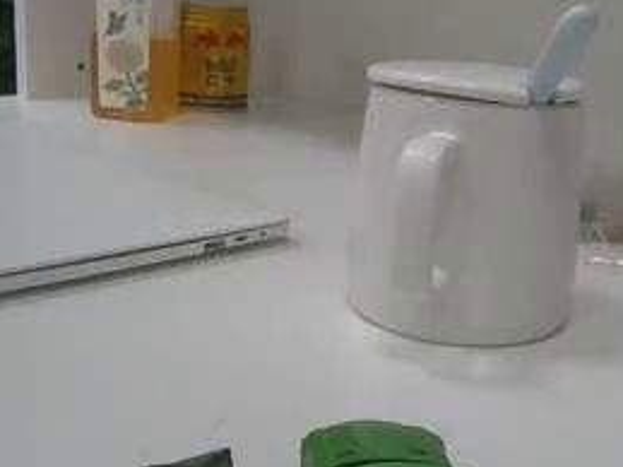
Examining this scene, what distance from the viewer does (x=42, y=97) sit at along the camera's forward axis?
2.632 feet

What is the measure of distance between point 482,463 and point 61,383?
0.425 ft

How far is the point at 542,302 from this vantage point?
340mm

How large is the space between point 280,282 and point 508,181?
0.115m

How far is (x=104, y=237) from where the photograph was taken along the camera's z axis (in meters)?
0.402

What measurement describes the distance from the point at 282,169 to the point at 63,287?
24.7cm

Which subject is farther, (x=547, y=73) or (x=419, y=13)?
(x=419, y=13)

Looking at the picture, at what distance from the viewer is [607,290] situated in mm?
407

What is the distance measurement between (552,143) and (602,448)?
11.2 cm

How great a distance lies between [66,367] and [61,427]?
0.041 meters

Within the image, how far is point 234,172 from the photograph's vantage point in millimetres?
581

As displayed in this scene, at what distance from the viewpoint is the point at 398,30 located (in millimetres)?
797

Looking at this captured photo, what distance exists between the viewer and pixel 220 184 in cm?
55.0

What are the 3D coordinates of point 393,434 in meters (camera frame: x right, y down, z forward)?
(0.020, 0.050, 0.229)

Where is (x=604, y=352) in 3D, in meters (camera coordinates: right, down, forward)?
(0.109, 0.044, 0.338)

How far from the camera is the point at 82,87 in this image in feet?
2.708

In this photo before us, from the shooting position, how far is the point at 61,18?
0.798m

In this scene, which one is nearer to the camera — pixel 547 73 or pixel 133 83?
pixel 547 73

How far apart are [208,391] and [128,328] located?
56 mm

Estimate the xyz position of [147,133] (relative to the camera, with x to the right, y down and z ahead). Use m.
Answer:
(-0.114, -0.071, 0.684)
